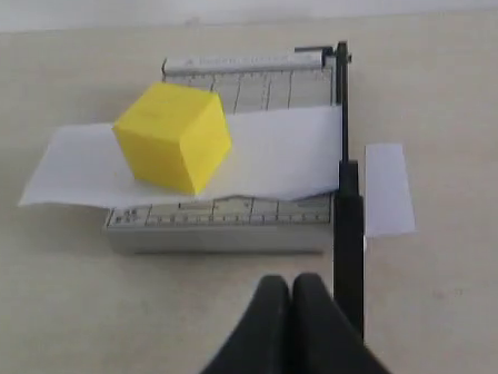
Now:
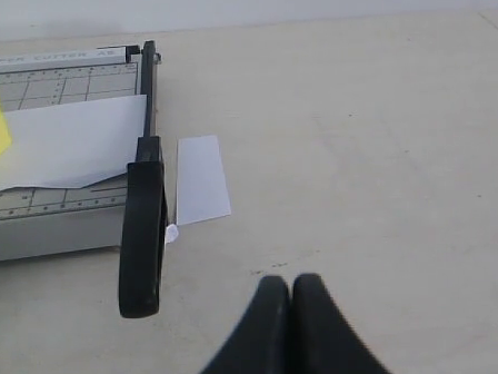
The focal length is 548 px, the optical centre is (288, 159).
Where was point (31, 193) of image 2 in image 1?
[251, 201]
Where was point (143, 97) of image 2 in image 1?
[339, 108]
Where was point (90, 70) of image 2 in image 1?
[291, 74]
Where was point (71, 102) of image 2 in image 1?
[276, 108]
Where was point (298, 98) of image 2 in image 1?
[483, 105]
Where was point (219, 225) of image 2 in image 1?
[404, 242]
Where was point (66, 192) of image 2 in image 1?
[278, 203]
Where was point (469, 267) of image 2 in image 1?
out of view
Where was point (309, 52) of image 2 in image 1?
out of view
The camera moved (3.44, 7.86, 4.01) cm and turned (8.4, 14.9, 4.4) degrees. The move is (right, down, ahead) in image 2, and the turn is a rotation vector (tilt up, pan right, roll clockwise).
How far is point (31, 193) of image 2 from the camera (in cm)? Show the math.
Match in image 1: (251, 201)
Lens distortion: small
Without the rotation = (251, 201) rotated by (-8.4, -14.9, -4.4) degrees = (106, 297)
Parallax in y = 297 − 193 = 104 px
Pixels from centre = 297 − 159 = 138 px
Depth = (focal length × move down − pixels from centre × move ahead) ÷ parallax = (548 × 7.86 − 138 × 4.01) ÷ 104 = (4307.28 − 553.38) ÷ 104 = 3753.9 ÷ 104 = 36.1 cm
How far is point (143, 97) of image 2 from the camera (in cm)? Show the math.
Match in image 1: (339, 108)
Lens distortion: small
Without the rotation = (339, 108) rotated by (-8.4, -14.9, -4.4) degrees = (194, 191)
Parallax in y = 191 − 97 = 94 px
Pixels from centre = 191 − 159 = 32 px
Depth = (focal length × move down − pixels from centre × move ahead) ÷ parallax = (548 × 7.86 − 32 × 4.01) ÷ 94 = (4307.28 − 128.32) ÷ 94 = 4178.96 ÷ 94 = 44.5 cm
